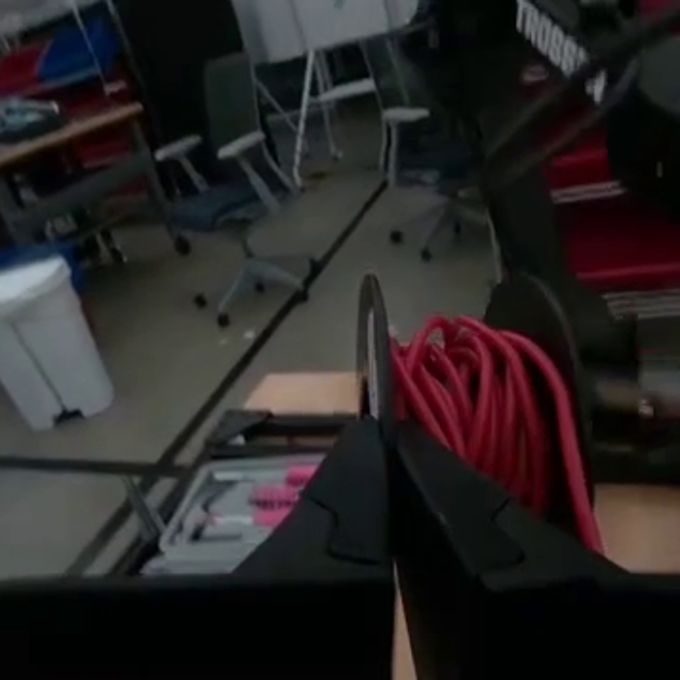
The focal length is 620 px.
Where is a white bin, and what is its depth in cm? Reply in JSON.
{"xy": [18, 311], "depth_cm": 228.8}
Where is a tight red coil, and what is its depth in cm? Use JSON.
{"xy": [467, 393], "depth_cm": 12.2}
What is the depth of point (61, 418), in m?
2.612
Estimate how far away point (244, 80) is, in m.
2.872
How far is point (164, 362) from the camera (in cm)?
283.6
